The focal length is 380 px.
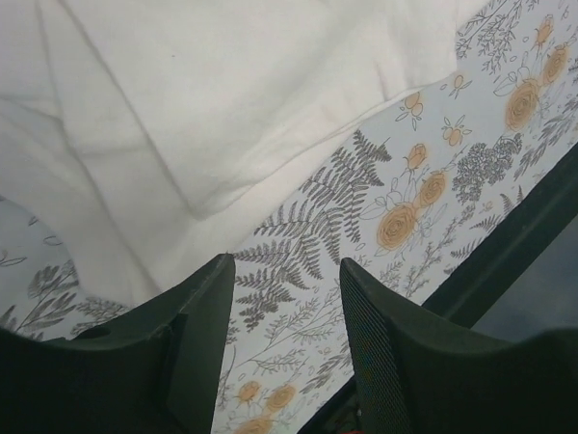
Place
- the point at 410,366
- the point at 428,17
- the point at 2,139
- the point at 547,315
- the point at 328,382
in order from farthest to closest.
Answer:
the point at 547,315 → the point at 328,382 → the point at 428,17 → the point at 2,139 → the point at 410,366

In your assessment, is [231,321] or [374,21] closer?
[374,21]

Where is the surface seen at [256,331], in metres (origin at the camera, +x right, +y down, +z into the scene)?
(-0.023, 0.082, 0.270)

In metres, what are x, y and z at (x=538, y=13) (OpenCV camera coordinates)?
(0.181, -0.147, 0.272)

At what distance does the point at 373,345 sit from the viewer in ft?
0.290

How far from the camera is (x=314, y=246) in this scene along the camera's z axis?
0.261 metres

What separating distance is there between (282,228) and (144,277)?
0.284 feet

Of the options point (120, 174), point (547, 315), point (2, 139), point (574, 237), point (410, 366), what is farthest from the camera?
point (547, 315)

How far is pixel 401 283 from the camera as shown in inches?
13.19

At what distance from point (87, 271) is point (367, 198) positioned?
0.591 ft

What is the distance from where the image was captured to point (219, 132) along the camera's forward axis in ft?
0.567

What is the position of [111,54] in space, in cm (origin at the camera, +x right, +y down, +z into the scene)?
(-6.9, -6.3, 14.5)

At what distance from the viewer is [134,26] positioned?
14.5 cm

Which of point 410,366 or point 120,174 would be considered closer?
point 410,366

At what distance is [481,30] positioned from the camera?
251 mm

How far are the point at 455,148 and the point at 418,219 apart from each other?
6.2 cm

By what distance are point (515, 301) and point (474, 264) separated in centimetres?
15.5

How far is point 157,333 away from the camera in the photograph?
0.242 ft

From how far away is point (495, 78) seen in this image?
0.916 feet

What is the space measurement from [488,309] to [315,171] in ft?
1.161

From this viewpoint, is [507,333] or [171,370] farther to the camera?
[507,333]

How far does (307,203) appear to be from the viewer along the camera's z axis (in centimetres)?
24.2

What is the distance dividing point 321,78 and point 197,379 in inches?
6.04
